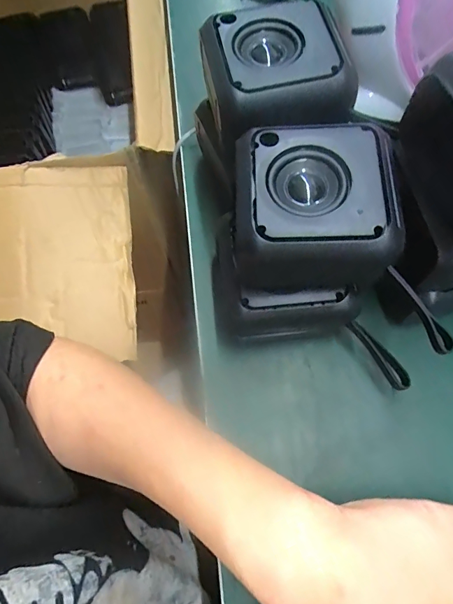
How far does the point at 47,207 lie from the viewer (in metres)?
0.391

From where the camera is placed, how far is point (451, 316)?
309 millimetres

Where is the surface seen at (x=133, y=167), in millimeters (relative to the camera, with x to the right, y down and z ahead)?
(-96, -138, 421)

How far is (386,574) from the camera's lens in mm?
175

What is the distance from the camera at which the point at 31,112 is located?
0.631 m

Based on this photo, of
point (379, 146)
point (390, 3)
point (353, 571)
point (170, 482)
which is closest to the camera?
point (353, 571)

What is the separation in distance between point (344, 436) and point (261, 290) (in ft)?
0.388

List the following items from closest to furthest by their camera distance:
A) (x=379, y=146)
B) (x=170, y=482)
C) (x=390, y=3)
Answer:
(x=170, y=482) → (x=379, y=146) → (x=390, y=3)

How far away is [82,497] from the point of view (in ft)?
0.965

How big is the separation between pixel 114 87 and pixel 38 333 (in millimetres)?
654

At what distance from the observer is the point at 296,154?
0.236 m

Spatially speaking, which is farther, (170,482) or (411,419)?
(411,419)

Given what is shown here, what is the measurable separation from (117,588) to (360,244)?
259mm

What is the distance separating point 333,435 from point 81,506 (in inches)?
7.19

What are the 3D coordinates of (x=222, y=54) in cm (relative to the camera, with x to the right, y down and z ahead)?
(-0.2, -15.9, 26.3)

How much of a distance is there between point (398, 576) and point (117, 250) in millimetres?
336

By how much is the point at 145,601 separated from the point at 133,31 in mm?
568

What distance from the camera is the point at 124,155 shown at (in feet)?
1.329

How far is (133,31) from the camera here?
1.588ft

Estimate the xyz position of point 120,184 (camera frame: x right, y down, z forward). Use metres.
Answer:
(-0.107, -0.119, 0.415)

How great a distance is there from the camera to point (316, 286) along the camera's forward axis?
262 mm

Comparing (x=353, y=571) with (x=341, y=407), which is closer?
(x=353, y=571)

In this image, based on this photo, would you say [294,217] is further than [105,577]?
No
